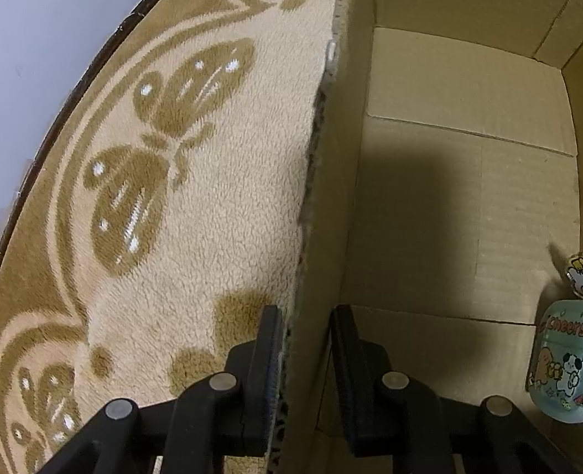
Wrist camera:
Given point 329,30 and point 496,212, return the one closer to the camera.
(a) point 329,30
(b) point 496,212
b
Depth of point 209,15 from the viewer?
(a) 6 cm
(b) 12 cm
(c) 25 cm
c
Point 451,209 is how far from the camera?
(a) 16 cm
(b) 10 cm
a
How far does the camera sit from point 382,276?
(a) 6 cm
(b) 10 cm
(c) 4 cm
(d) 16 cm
d
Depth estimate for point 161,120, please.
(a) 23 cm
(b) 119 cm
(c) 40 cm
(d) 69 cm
a
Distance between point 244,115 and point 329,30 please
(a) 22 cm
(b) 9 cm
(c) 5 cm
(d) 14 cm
b
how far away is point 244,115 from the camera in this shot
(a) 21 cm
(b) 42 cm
a
